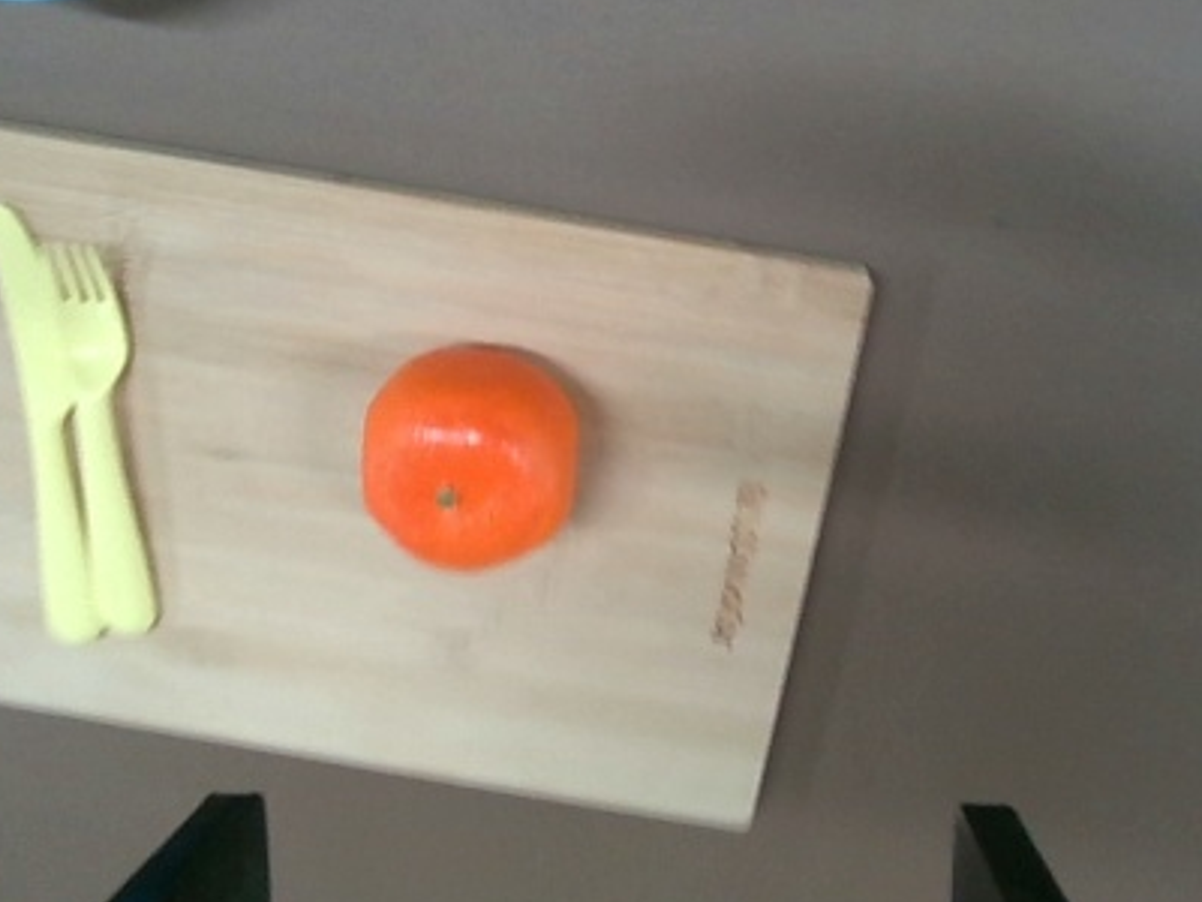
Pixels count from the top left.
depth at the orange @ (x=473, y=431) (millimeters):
370
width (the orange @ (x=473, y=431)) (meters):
0.069
